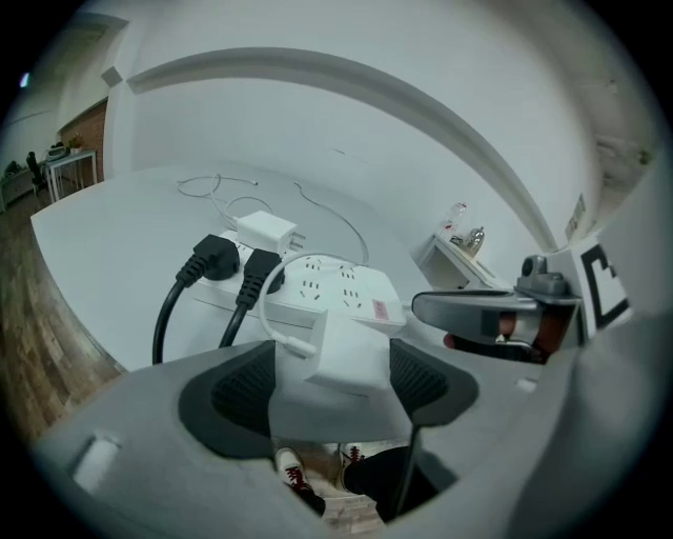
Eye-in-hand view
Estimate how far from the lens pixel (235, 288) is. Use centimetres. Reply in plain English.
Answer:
Pixel (235, 288) appears at a camera distance of 12.8 cm.
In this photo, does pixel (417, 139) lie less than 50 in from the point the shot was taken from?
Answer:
Yes
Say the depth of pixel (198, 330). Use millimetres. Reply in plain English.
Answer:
Pixel (198, 330) is at a depth of 110 mm.
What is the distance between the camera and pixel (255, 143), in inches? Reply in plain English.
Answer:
Along the camera's viewing axis, pixel (255, 143) is 33.7 in out.
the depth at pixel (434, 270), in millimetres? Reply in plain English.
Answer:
Seen from the camera, pixel (434, 270) lies at a depth of 1298 mm.
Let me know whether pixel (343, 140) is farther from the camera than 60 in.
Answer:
No
